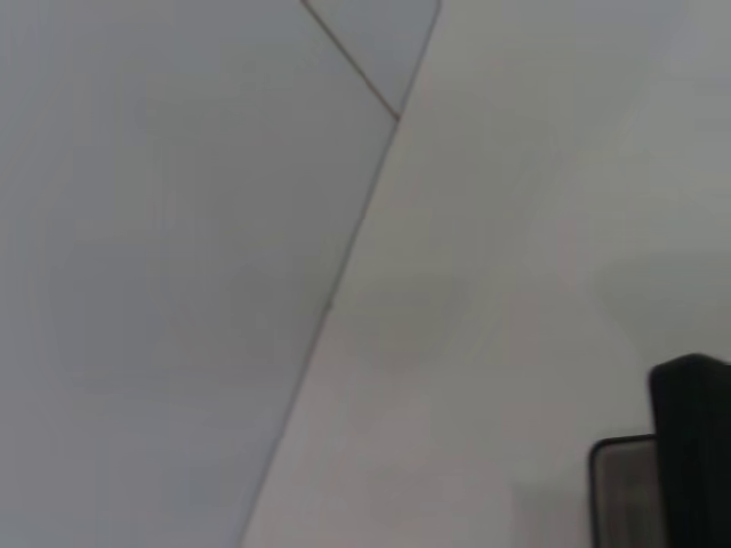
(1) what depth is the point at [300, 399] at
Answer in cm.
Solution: 37.7
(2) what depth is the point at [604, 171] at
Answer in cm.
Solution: 33.8
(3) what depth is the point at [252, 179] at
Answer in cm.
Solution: 35.2
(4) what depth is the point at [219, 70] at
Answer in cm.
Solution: 33.5
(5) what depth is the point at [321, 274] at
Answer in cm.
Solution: 39.2
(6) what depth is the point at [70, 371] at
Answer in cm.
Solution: 28.2
